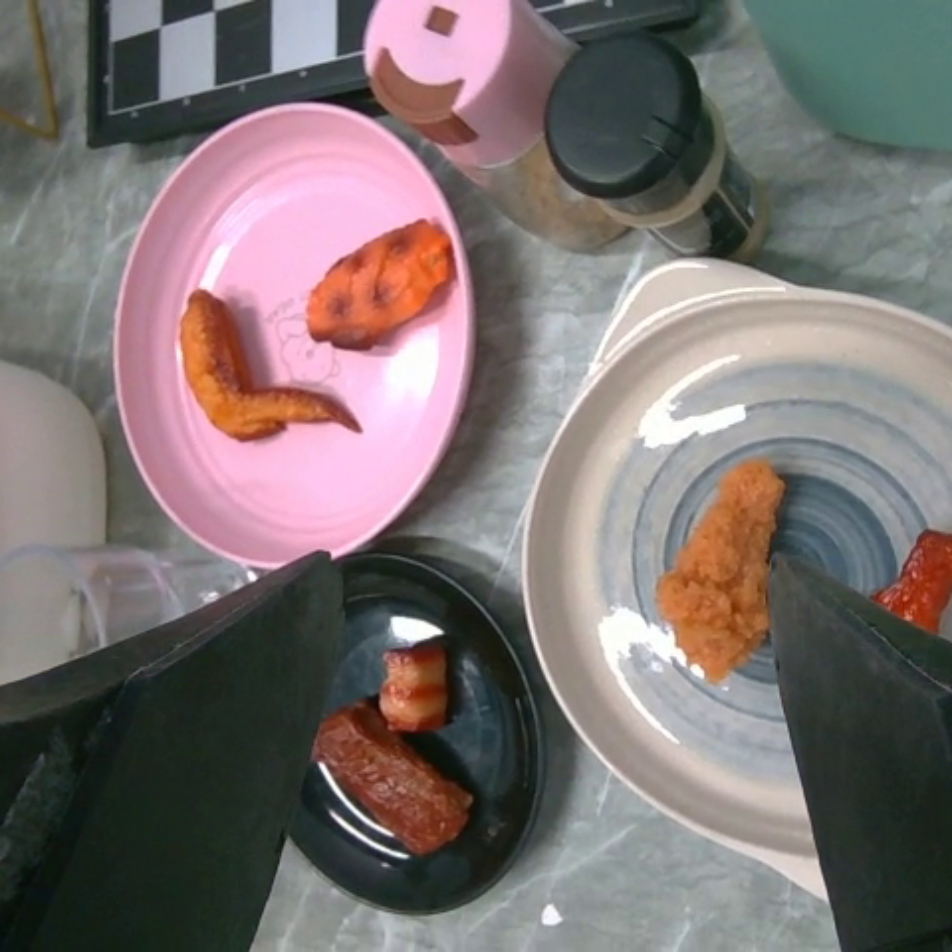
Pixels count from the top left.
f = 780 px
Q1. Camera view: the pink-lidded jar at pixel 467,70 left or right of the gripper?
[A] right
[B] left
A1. [B]

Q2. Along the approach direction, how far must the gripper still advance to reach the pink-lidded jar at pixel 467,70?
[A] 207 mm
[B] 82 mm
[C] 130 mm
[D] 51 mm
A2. [C]

